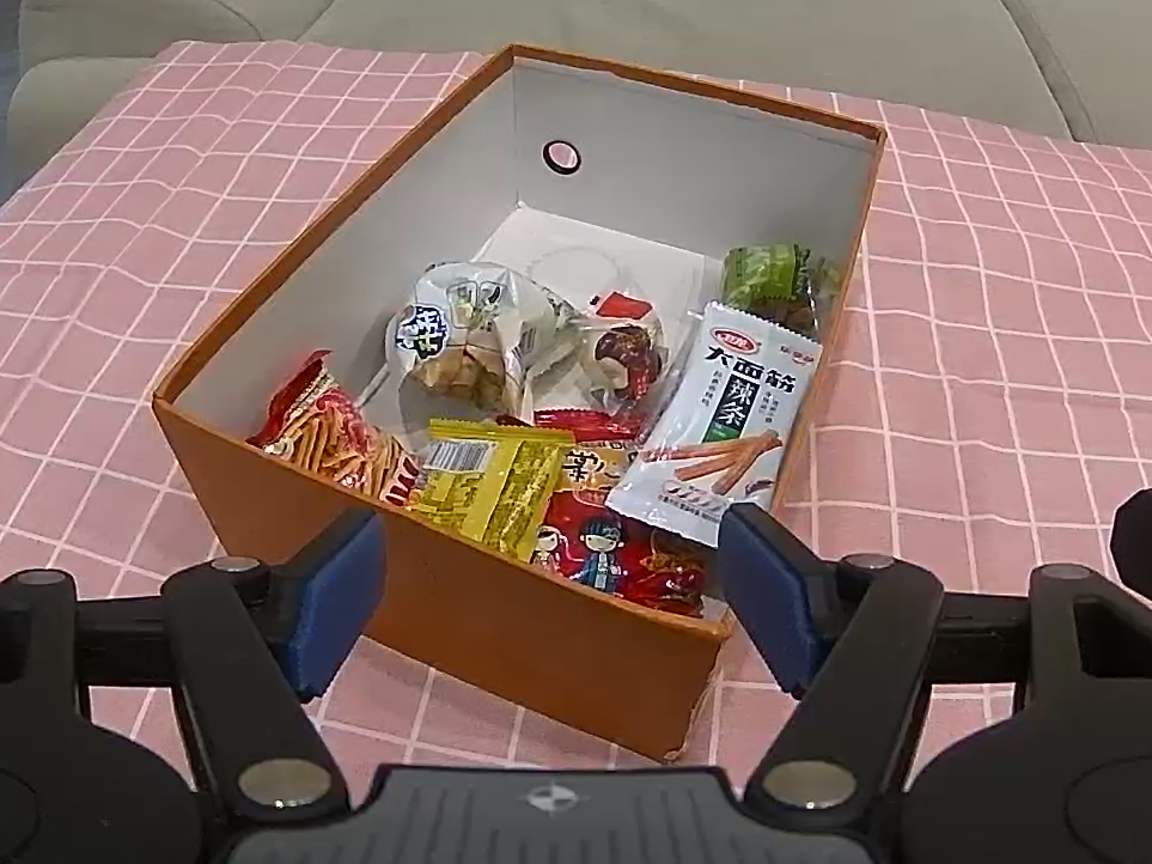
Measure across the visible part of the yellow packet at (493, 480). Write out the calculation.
Actual span ≈ 5.6 cm
Edges: (426, 458), (550, 500)
Span in the image = √((550 - 426)² + (500 - 458)²) = 131 px
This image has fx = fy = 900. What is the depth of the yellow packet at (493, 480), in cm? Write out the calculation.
Distance from the camera = focal length × actual span / span in the image = 900 × 5.6 / 131 = 38.5 cm
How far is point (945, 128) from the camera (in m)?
0.655
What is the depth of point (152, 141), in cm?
62.5
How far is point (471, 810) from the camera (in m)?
0.058
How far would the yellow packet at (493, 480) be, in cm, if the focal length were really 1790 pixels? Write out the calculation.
Distance from the camera = focal length × actual span / span in the image = 1790 × 5.6 / 131 = 76.5 cm
